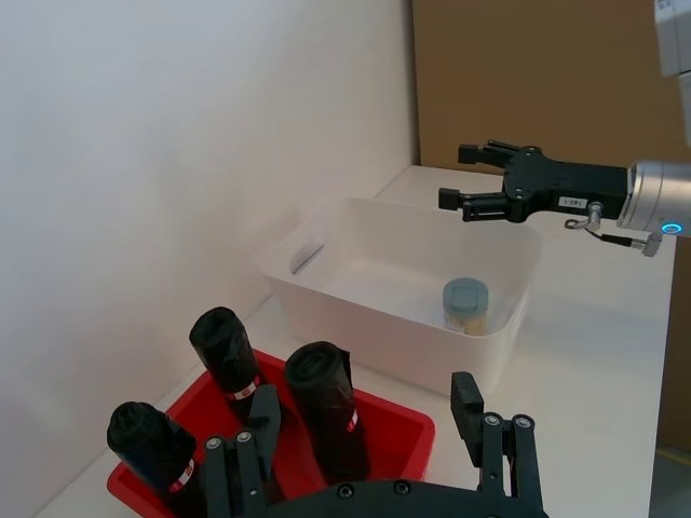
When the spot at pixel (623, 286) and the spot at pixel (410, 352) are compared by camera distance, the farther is the spot at pixel (623, 286).
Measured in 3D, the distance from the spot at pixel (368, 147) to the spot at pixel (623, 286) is 48.6 centimetres.
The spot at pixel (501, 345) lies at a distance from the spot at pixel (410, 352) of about 9.2 centimetres.
